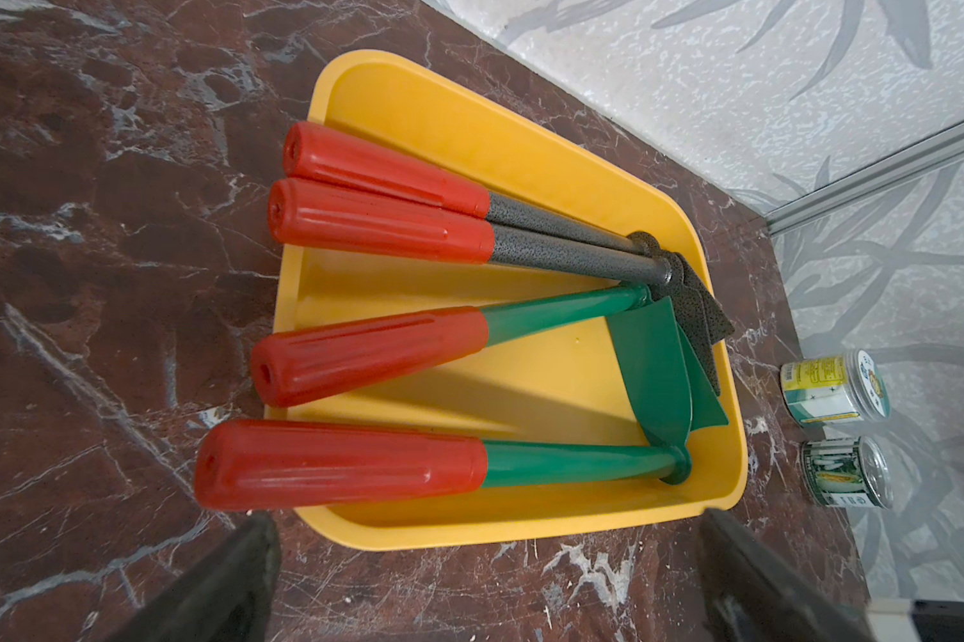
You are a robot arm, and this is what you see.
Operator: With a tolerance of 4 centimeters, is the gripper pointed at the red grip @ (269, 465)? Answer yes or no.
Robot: no
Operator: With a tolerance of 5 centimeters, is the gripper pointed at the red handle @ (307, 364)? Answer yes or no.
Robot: no
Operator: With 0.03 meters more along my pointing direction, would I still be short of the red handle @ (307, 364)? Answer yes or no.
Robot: yes
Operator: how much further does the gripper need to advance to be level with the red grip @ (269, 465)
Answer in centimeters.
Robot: 3.5
